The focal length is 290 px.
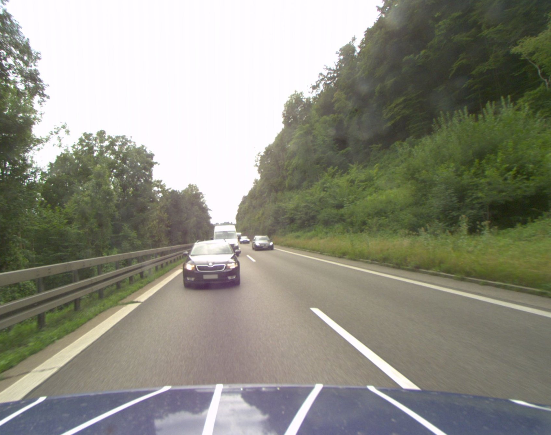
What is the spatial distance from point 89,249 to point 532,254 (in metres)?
21.4

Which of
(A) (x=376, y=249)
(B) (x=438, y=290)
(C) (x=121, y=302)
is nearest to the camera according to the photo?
(C) (x=121, y=302)

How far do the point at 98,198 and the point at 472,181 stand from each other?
22.4 m

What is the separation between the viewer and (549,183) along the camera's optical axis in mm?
15731

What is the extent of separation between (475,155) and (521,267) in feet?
43.6

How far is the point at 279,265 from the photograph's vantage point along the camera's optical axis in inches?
647

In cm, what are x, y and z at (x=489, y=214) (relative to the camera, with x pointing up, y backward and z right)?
(3, -1769, 1071)

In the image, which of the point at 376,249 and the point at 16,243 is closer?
the point at 16,243

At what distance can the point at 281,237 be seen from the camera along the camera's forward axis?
1719 inches

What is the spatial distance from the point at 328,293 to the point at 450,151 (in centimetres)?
1586

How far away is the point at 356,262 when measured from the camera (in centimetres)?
1625

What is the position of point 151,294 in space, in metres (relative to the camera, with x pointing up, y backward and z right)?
(-2.35, -8.40, -3.84)

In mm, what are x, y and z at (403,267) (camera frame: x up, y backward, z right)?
(-1977, -12491, 4797)

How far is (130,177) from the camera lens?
26.4 meters

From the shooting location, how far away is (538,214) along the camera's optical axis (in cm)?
1608

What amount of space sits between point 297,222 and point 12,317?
118 feet

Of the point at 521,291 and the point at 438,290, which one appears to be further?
the point at 438,290

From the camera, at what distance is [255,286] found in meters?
9.91

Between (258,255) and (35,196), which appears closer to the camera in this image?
(35,196)

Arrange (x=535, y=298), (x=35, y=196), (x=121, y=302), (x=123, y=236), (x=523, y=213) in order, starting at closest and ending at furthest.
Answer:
(x=121, y=302), (x=535, y=298), (x=35, y=196), (x=523, y=213), (x=123, y=236)

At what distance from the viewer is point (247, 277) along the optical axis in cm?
1223

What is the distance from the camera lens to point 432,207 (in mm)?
20446

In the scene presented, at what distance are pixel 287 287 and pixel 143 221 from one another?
21.0m
